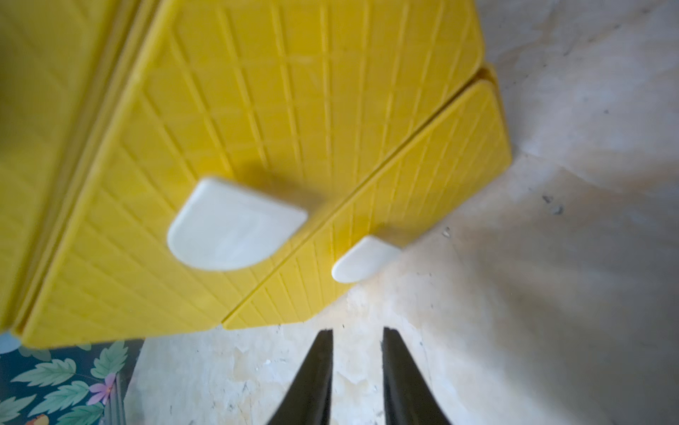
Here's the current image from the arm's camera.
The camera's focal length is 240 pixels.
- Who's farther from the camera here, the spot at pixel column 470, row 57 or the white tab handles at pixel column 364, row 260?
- In this photo, of the spot at pixel column 470, row 57 and the white tab handles at pixel column 364, row 260, the more distant one is the white tab handles at pixel column 364, row 260.
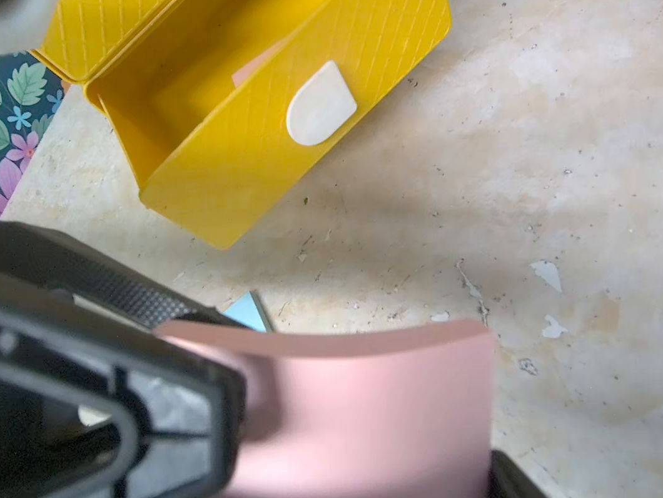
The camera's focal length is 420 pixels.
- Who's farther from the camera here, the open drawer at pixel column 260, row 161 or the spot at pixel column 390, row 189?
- In this photo, of the open drawer at pixel column 260, row 161 and the spot at pixel column 390, row 189, the more distant one is the spot at pixel column 390, row 189.
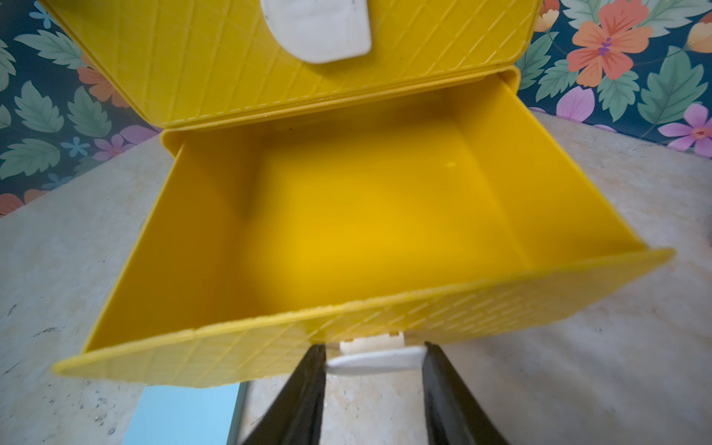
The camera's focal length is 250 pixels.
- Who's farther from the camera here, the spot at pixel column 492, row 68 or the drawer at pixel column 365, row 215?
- In this photo, of the spot at pixel column 492, row 68 and the drawer at pixel column 365, row 215, the more distant one is the drawer at pixel column 365, row 215.
